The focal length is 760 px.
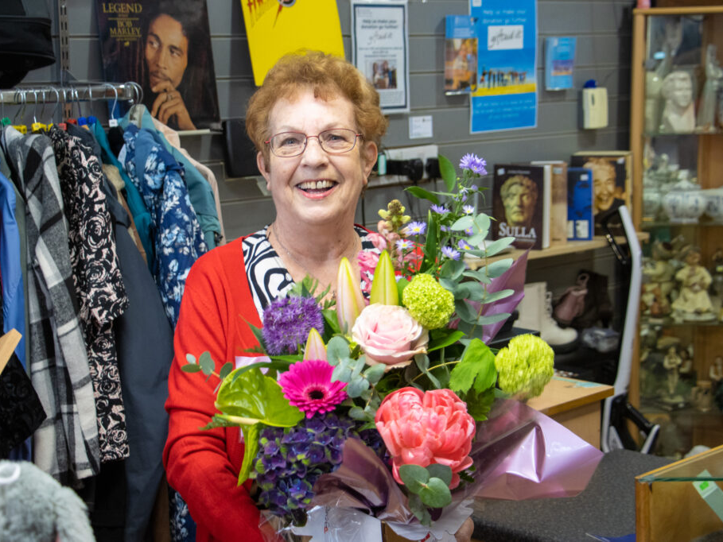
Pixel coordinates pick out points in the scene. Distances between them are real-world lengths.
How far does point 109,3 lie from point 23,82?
0.34 metres

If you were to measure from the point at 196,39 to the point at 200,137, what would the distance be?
309 mm

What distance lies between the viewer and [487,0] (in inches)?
125

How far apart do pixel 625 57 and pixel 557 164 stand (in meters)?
0.96

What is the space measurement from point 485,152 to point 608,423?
126 cm

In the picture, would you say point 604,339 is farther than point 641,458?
Yes

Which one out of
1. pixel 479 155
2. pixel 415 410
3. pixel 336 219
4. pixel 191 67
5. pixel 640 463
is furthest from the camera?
pixel 479 155

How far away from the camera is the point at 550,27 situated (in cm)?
347

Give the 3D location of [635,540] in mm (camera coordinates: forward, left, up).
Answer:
(1176, -425, -418)

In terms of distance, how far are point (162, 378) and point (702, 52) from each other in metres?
2.96

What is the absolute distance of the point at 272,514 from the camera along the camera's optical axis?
0.90 metres

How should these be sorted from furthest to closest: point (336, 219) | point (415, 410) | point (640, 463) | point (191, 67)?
point (191, 67)
point (640, 463)
point (336, 219)
point (415, 410)

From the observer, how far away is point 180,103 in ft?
7.87

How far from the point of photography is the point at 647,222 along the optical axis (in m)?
3.57

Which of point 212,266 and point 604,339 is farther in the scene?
point 604,339

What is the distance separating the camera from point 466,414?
2.65ft

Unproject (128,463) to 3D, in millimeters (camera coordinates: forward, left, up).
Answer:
(1775, 544, -450)

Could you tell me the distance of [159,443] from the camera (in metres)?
1.77

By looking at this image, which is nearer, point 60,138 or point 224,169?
point 60,138

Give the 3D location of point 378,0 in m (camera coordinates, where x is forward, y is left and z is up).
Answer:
(2.84, -0.07, 1.01)

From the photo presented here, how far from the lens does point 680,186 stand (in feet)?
11.7

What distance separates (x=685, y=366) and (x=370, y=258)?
125 inches

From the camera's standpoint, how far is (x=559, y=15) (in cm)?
350
